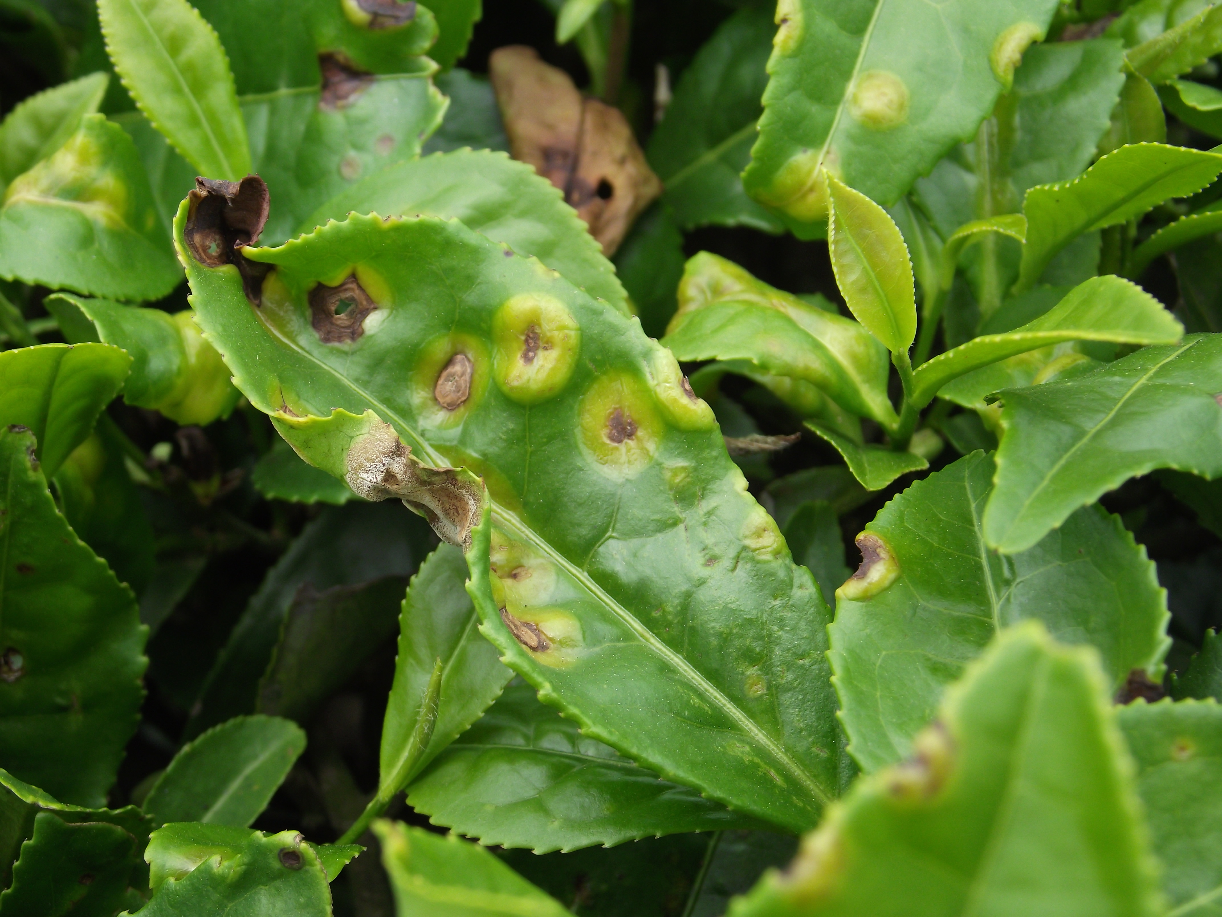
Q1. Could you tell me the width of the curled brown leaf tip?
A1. 8 mm

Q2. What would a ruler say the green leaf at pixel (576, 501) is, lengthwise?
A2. 76 mm

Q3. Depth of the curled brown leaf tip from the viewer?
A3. 136 mm

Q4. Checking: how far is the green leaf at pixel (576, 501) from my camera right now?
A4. 134 mm

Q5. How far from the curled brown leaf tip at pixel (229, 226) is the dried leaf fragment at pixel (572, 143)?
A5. 51 mm

